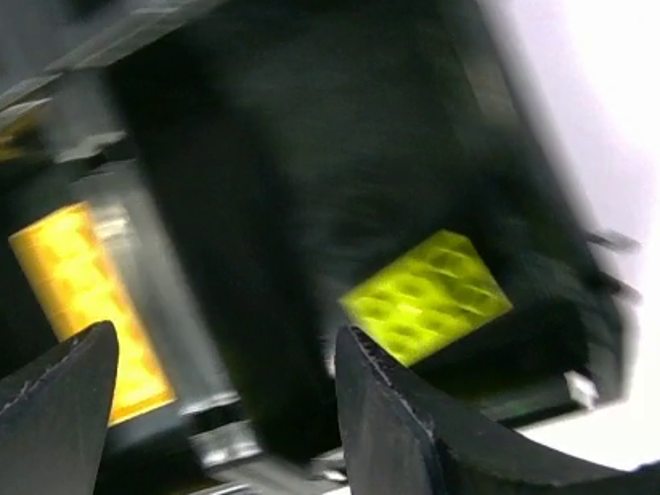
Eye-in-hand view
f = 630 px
If someone wants to set a spoon beside the lime brick at pixel (x=426, y=294) on the side opposite the gripper, which side, right or left, in the camera's view should they use? Right
A person facing the same way as the camera: which side of the yellow brick at pixel (x=89, y=306) is the lime brick at pixel (x=426, y=294) on for them, right or left? Right
Moving the yellow brick at pixel (x=89, y=306) which way, left or right, would make it less off-centre in the picture? Right
